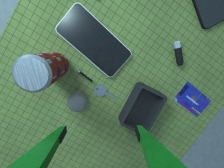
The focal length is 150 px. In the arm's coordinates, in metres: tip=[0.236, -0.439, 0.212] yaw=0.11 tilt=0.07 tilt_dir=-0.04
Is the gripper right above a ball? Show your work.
Ball: at (76, 102)
Where the gripper would land: (99, 87)
Gap right in the image ≈ -0.046 m
Gap up in the image ≈ -0.019 m
Image right, in the arm's axes = (cos(yaw), sin(yaw)) = (cos(0.11), sin(0.11)) = (0.994, 0.110)
Image up, in the arm's axes = (-sin(yaw), cos(yaw)) = (-0.110, 0.994)
Move = gap right × image right + gap up × image up = -0.046 × (0.994, 0.110) + (-0.019) × (-0.110, 0.994) = (-0.044, -0.024) m
Goal = tip + move = (0.236, -0.439) + (-0.044, -0.024) = (0.192, -0.463) m
Distance to move = √((-0.044)² + (-0.024)²) = 0.050 m
Lined up (within 0.02 m)? 0.050 ≥ 0.02, so no
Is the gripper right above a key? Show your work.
Key: at (102, 91)
Where the gripper would land: (99, 87)
Gap right in the image ≈ 0.006 m
Gap up in the image ≈ -0.008 m
Image right, in the arm's axes = (cos(yaw), sin(yaw)) = (cos(0.11), sin(0.11)) = (0.994, 0.110)
Image up, in the arm's axes = (-sin(yaw), cos(yaw)) = (-0.110, 0.994)
Move = gap right × image right + gap up × image up = 0.006 × (0.994, 0.110) + (-0.008) × (-0.110, 0.994) = (0.007, -0.007) m
Goal = tip + move = (0.236, -0.439) + (0.007, -0.007) = (0.243, -0.446) m
Distance to move = √(0.007² + (-0.007)²) = 0.010 m
Lined up (within 0.02 m)? 0.010 < 0.02, so yes
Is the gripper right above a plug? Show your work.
Plug: at (178, 53)
Where the gripper would land: (99, 87)
Gap right in the image ≈ 0.178 m
Gap up in the image ≈ 0.077 m
Image right, in the arm's axes = (cos(yaw), sin(yaw)) = (cos(0.11), sin(0.11)) = (0.994, 0.110)
Image up, in the arm's axes = (-sin(yaw), cos(yaw)) = (-0.110, 0.994)
Move = gap right × image right + gap up × image up = 0.178 × (0.994, 0.110) + 0.077 × (-0.110, 0.994) = (0.168, 0.096) m
Goal = tip + move = (0.236, -0.439) + (0.168, 0.096) = (0.404, -0.343) m
Distance to move = √(0.168² + 0.096²) = 0.193 m
Lined up (within 0.02 m)? 0.193 ≥ 0.02, so no
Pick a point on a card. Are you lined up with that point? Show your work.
Card: at (192, 99)
Where the gripper would land: (99, 87)
Gap right in the image ≈ 0.231 m
Gap up in the image ≈ -0.037 m
Image right, in the arm's axes = (cos(yaw), sin(yaw)) = (cos(0.11), sin(0.11)) = (0.994, 0.110)
Image up, in the arm's axes = (-sin(yaw), cos(yaw)) = (-0.110, 0.994)
Move = gap right × image right + gap up × image up = 0.231 × (0.994, 0.110) + (-0.037) × (-0.110, 0.994) = (0.234, -0.011) m
Goal = tip + move = (0.236, -0.439) + (0.234, -0.011) = (0.470, -0.450) m
Distance to move = √(0.234² + (-0.011)²) = 0.234 m
Lined up (within 0.02 m)? 0.234 ≥ 0.02, so no
